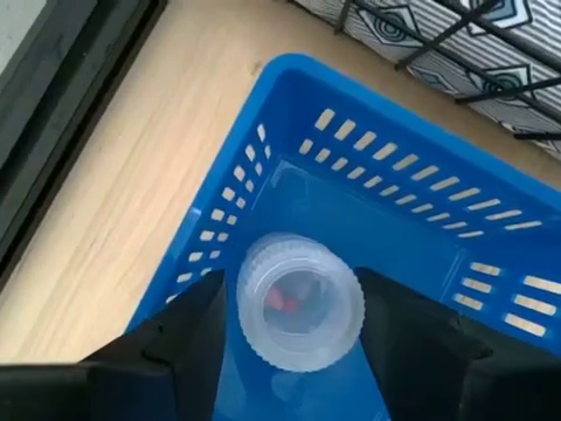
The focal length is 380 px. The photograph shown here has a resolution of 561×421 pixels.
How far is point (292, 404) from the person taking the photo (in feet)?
0.498

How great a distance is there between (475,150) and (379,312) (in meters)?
0.051

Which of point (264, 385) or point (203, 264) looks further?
point (264, 385)

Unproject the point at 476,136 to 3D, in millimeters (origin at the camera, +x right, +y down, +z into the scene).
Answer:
(79, -30, 159)

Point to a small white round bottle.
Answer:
[300,305]

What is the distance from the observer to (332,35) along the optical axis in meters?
0.155

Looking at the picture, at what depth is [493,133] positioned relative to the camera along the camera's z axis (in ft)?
0.523

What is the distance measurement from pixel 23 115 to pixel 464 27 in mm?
148

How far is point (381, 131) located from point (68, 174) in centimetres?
11.9

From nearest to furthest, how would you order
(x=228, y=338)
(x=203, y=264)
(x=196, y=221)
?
(x=196, y=221), (x=203, y=264), (x=228, y=338)

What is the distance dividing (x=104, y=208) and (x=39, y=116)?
4.1cm

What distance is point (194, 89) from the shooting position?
15.1 centimetres

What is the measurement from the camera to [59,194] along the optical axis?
0.478 feet

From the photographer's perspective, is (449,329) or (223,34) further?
(223,34)

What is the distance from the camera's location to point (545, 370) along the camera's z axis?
0.046 m

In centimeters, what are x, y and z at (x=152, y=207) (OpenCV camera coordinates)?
(-5.1, -0.1, 14.9)

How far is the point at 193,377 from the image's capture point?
2.69 inches

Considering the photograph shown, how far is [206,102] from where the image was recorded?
15.1cm
